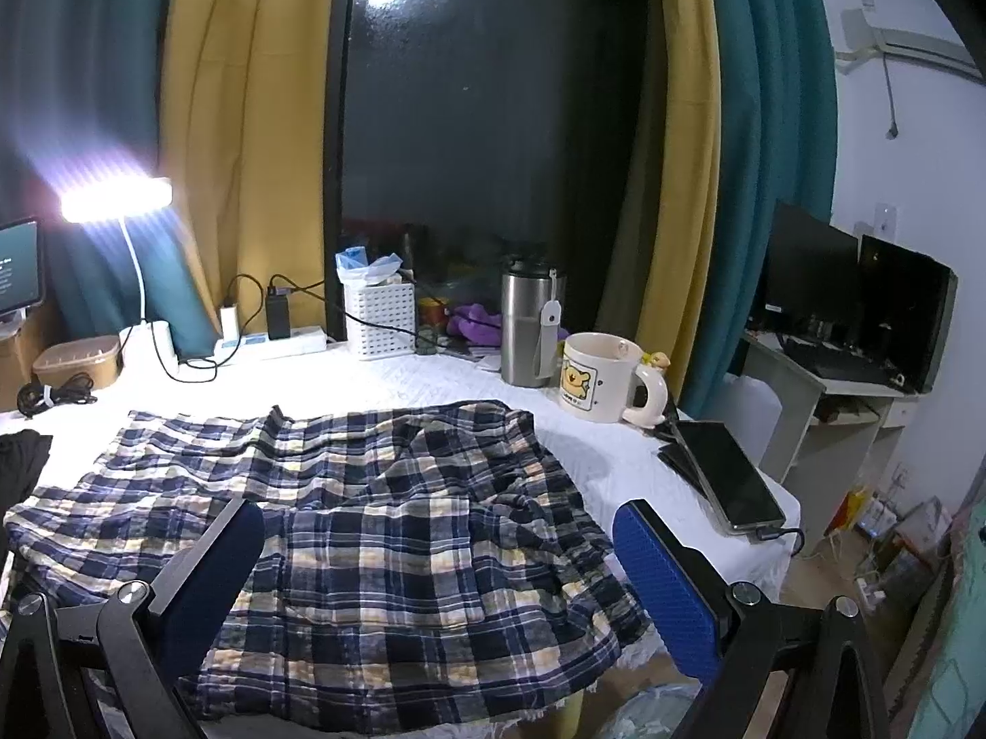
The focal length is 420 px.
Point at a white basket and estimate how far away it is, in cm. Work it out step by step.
Pixel: (392, 303)
Opposite edges: (378, 285), (383, 356)
Apparent size = sqrt((383 - 378)**2 + (356 - 285)**2) = 71 px
True size ~ 10.9 cm
Distance from the camera = focal length * true size / apparent size = 420 * 10.9 / 71 = 64.5 cm
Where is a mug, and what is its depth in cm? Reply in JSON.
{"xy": [603, 368], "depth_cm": 43.9}
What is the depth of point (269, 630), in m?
0.199
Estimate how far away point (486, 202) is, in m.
0.726
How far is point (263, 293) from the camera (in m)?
0.649
